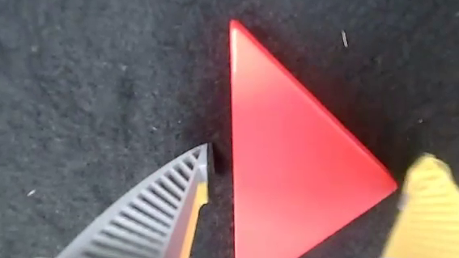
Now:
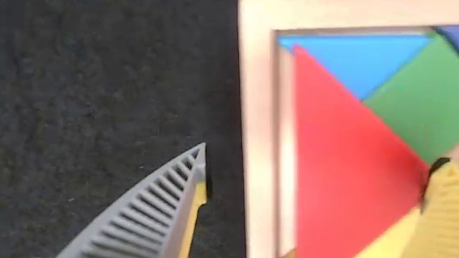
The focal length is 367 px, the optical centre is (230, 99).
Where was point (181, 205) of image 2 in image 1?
on the gripper
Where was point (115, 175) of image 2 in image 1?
out of view
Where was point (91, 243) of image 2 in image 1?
on the gripper
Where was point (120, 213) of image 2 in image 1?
on the gripper
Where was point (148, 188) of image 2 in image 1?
on the gripper
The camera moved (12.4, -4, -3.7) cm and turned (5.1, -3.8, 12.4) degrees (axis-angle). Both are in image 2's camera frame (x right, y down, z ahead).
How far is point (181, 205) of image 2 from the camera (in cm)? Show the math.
Same point in image 1: it moves with the camera, so can't triangulate
Estimated depth ≈ 9.7 cm
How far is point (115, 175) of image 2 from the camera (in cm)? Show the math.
Same point in image 1: out of view, so can't triangulate
Estimated depth ≈ 14.0 cm
